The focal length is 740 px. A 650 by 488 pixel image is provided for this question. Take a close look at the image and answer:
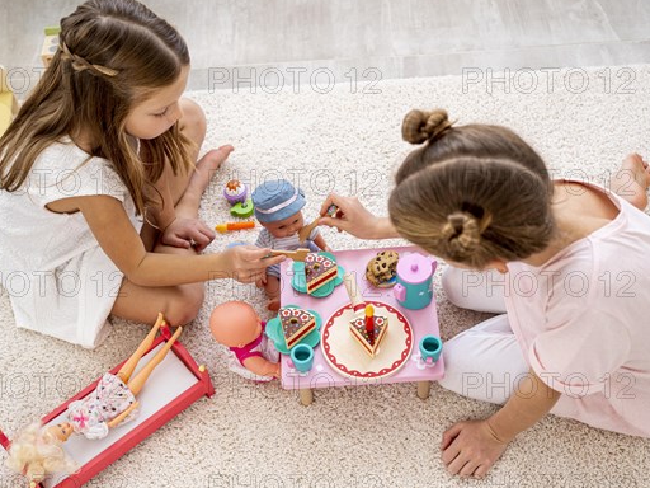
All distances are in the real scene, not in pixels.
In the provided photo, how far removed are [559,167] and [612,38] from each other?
44 centimetres

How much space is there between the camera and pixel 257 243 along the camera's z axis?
4.30ft

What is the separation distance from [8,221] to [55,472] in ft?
1.37

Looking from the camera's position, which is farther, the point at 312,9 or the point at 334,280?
the point at 312,9

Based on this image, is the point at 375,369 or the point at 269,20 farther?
the point at 269,20

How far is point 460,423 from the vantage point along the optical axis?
121 centimetres

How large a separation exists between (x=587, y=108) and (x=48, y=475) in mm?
1266

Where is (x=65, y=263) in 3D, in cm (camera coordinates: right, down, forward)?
(-45, 3, 129)

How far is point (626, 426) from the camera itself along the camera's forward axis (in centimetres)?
116

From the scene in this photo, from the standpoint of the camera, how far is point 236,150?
1.61m

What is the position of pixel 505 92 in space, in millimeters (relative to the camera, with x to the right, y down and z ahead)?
(403, -338, 1647)

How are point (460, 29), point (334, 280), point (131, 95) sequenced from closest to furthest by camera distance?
point (131, 95) < point (334, 280) < point (460, 29)

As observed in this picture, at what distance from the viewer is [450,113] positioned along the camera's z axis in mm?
1621

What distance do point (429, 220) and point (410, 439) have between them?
526 mm

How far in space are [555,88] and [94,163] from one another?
1031mm

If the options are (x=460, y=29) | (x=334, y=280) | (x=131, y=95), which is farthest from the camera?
(x=460, y=29)

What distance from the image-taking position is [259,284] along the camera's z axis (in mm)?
1354

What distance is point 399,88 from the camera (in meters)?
1.67

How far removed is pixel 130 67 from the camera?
101 cm

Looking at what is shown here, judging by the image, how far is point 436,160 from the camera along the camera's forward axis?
83 cm

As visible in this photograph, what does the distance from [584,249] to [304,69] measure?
100 centimetres

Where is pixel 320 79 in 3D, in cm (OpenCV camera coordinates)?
(-1, -38, 172)

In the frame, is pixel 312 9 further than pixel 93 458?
Yes
